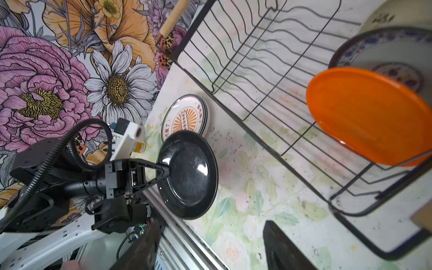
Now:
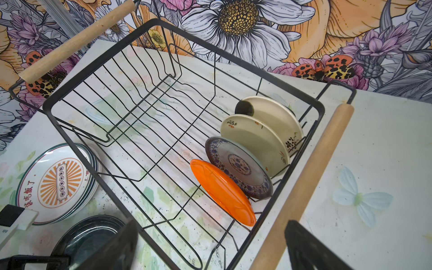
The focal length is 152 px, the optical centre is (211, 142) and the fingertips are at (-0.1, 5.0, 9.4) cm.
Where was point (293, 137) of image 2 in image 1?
out of view
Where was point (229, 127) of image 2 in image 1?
[377, 25]
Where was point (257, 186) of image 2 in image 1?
out of view
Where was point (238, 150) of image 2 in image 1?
[399, 51]
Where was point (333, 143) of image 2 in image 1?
out of view
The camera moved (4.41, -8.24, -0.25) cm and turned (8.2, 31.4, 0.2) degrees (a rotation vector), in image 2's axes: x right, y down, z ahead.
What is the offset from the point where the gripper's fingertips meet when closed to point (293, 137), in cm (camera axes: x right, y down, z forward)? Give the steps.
In image 1: out of view, so can't triangulate
Estimated depth: about 26.4 cm
Right of the camera: about 14.4 cm
Down from the camera: about -0.9 cm
Offset = (right, down, depth) - fingertips = (14.4, -0.9, 26.4) - (-0.1, 5.0, 9.4) = (14.5, -5.9, 17.0) cm
Is that point where the fingertips would close? no
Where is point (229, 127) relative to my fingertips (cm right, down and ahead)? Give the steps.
In image 1: (377, 25)
Lens distortion: small, but non-square pixels can throw off triangulation
Estimated depth: about 30.7 cm
Right of the camera = (x - centre x) * depth / focal length = (229 - 211) * 30.7 / 152 = 3.6 cm
Down from the camera = (y - centre y) * depth / focal length = (127 - 142) * 30.7 / 152 = -3.0 cm
Offset = (right, down, depth) - fingertips = (3.6, -3.0, 30.7) - (-0.1, 5.0, 9.4) = (3.7, -8.0, 21.3) cm
Is that point where the fingertips would close? no
